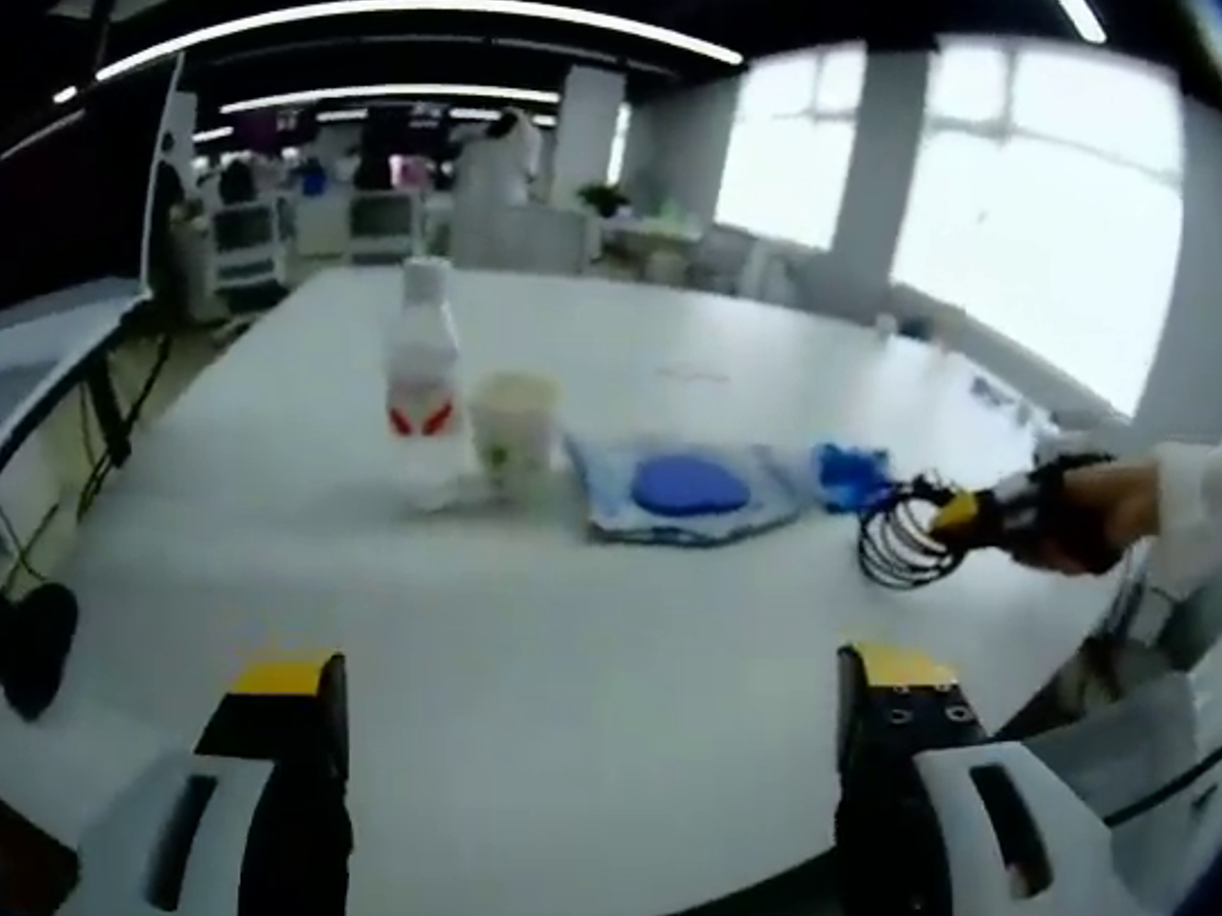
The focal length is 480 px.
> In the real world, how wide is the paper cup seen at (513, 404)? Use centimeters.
~5.7 cm
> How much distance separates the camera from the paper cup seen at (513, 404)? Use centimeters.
~35.1 cm
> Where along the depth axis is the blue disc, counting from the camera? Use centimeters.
~40.1 cm
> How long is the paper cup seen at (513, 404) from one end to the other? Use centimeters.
~9.4 cm
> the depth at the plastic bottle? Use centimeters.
~28.9 cm
